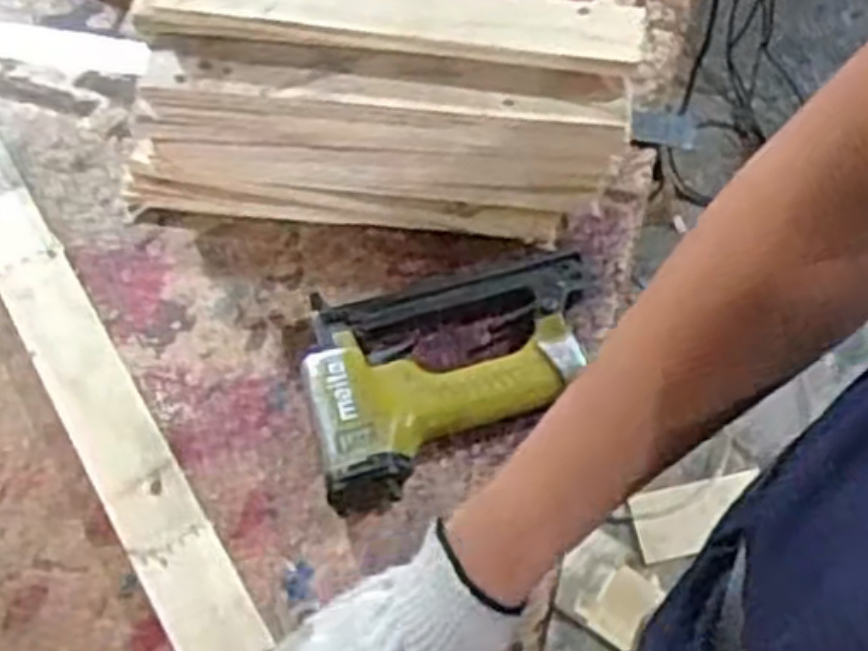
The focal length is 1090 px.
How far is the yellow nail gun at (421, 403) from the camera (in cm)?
66.2
